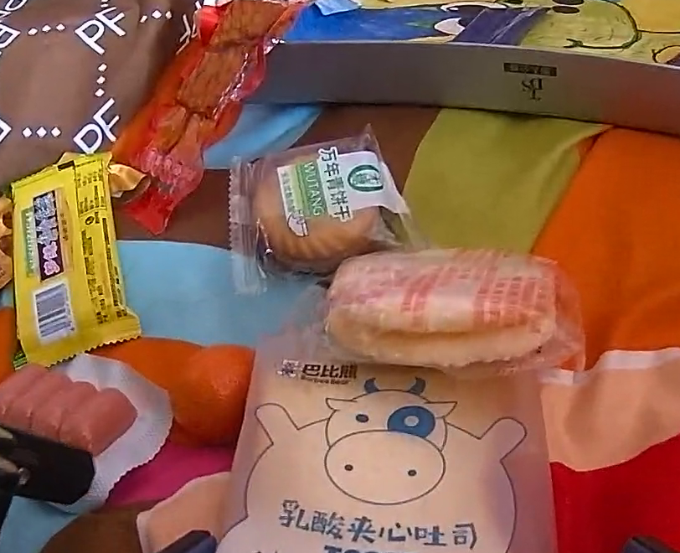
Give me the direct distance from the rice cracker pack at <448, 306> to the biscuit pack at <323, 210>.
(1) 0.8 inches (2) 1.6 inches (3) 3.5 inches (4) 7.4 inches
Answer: (3) 3.5 inches
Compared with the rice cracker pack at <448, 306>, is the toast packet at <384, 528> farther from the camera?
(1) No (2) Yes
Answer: (1) No
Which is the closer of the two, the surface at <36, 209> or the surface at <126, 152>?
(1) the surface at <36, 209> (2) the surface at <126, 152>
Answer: (1) the surface at <36, 209>
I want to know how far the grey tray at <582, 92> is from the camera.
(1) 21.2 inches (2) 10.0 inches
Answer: (2) 10.0 inches
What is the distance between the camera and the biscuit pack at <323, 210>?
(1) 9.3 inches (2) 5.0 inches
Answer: (1) 9.3 inches
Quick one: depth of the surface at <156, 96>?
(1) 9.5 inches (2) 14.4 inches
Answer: (2) 14.4 inches
